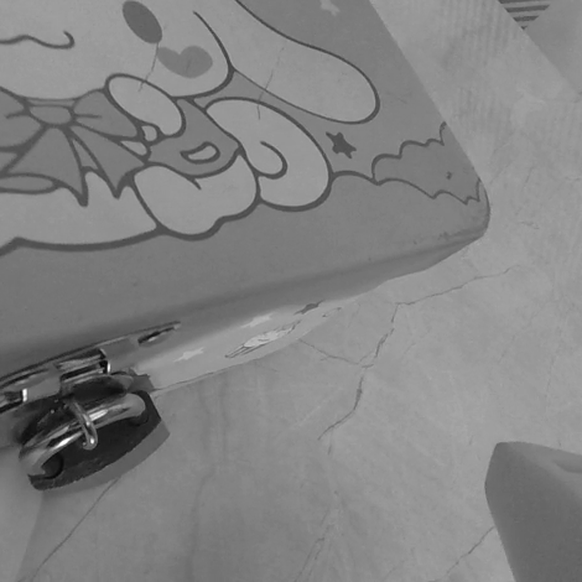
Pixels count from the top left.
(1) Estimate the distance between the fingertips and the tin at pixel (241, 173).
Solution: Around 5.6 cm.
